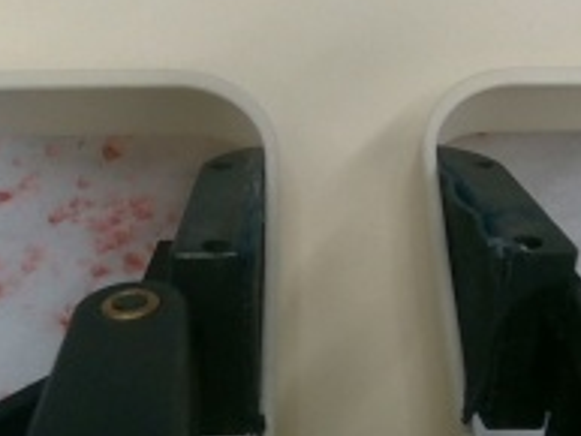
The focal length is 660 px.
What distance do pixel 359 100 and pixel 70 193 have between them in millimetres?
62

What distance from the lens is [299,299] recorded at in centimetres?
10.3

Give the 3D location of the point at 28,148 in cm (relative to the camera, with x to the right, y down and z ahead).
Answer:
(-5.4, -1.4, 13.9)

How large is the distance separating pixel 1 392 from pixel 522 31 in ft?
0.409

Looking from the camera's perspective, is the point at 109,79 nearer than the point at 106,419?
No

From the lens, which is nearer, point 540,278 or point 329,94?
point 540,278

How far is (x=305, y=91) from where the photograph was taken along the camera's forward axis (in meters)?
0.124

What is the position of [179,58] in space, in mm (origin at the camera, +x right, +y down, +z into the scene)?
(-21, -31, 128)

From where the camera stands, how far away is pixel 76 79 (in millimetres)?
95

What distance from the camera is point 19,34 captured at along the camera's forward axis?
130 millimetres

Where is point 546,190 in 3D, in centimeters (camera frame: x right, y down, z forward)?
(5.4, -0.6, 13.5)

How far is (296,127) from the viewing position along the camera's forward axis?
0.392ft

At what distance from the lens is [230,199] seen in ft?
0.268

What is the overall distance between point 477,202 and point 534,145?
0.211 ft

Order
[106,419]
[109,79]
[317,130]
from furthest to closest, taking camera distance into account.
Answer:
[317,130] > [109,79] > [106,419]

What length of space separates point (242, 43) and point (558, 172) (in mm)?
70

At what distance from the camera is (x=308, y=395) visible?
0.098 metres

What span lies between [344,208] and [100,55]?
0.190ft

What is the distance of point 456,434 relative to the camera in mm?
89

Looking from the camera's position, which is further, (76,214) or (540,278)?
(76,214)

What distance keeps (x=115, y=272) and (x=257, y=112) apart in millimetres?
52

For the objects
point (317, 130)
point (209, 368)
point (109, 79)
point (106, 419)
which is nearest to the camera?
point (106, 419)

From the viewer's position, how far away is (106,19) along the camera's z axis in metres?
0.132
